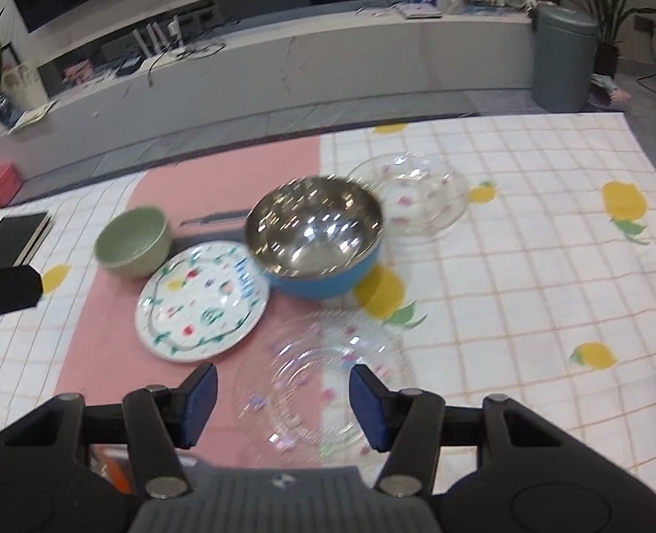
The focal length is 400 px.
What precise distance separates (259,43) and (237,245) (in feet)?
3.87

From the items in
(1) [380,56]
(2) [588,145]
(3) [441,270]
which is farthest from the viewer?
(1) [380,56]

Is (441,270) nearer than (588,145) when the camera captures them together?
Yes

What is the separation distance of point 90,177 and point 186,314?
143.1 cm

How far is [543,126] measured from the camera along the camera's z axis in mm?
529

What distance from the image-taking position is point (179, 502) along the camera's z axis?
0.158ft

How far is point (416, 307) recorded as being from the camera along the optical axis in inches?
14.31

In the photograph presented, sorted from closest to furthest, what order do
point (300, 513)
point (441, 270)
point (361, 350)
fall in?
point (300, 513)
point (361, 350)
point (441, 270)

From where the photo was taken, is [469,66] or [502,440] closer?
[502,440]

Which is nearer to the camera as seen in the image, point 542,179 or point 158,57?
point 542,179

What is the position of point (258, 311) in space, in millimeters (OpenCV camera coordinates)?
(-65, 43, 371)

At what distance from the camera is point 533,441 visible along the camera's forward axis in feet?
0.24

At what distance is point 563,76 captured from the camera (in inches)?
45.63

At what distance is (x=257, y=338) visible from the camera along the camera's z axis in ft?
1.20

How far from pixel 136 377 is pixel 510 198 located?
45.8 centimetres

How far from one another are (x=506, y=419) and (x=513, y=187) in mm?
436

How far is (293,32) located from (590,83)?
115.8cm

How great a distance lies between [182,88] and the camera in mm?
1390

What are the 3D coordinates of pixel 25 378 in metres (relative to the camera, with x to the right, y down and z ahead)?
(-0.355, 0.132, 0.360)

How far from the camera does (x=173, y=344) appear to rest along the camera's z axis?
1.189 ft

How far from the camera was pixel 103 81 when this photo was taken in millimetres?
1402

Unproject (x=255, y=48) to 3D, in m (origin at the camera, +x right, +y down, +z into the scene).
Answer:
(-0.247, -0.807, 1.303)

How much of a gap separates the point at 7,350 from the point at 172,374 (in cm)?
27.3
